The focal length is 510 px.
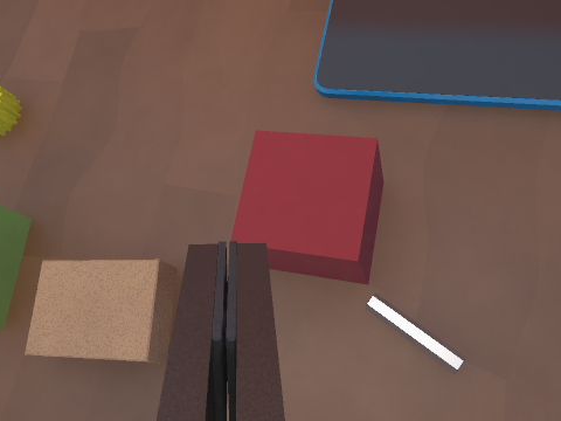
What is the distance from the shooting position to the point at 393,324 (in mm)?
238

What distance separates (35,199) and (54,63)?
104mm

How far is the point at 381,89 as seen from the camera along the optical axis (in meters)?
0.28

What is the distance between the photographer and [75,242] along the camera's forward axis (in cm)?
30.3

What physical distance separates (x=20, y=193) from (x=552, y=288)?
0.31 m

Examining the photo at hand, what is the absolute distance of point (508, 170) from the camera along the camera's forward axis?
255mm

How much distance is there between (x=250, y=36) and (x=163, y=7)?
0.07m

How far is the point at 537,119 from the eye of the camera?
0.26m

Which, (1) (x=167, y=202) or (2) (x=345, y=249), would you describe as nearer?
(2) (x=345, y=249)

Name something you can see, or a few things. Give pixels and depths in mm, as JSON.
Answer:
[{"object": "block", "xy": [312, 202], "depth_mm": 218}, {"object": "box", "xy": [103, 310], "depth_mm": 258}, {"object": "phone", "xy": [477, 53], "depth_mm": 270}]

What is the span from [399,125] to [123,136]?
6.69 inches

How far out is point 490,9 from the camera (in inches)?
10.87

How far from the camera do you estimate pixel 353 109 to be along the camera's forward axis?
0.29m

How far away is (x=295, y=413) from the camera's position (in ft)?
0.80

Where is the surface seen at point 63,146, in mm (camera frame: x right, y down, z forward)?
(-144, -42, 329)

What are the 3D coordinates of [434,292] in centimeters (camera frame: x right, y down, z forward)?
(7.3, 3.9, 24.5)

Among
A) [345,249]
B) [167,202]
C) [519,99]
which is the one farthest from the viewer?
[167,202]
